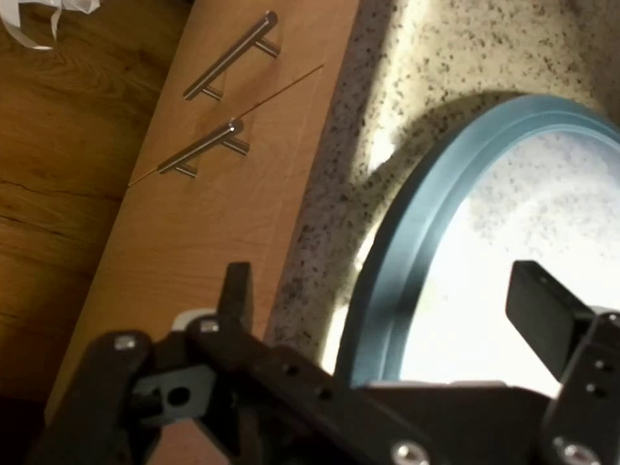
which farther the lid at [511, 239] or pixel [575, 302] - the lid at [511, 239]
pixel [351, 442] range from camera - 0.072 m
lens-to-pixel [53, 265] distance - 0.877 m
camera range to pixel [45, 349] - 0.889 m
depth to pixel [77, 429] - 0.081 m
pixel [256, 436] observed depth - 0.099 m
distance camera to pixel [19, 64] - 0.846 m
